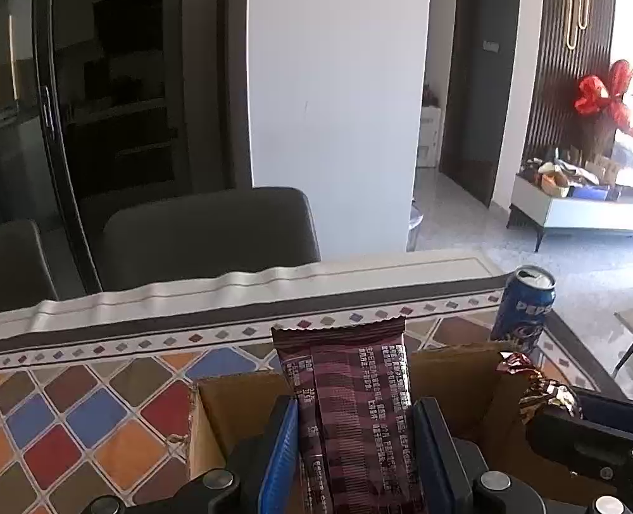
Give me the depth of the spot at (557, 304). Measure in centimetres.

It's about 169.7 centimeters away.

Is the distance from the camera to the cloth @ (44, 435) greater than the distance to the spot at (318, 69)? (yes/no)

no

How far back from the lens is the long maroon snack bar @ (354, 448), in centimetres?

Approximately 10.5 centimeters.

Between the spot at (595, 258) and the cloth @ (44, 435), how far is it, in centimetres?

approx 281.5 centimeters

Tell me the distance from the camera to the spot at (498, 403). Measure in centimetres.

Around 27.3 centimeters.

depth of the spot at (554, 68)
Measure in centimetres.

192.3 centimeters, roughly.

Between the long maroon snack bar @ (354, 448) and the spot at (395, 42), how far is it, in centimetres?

Around 133.5 centimeters.

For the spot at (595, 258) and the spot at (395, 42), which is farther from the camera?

I'd go with the spot at (595, 258).

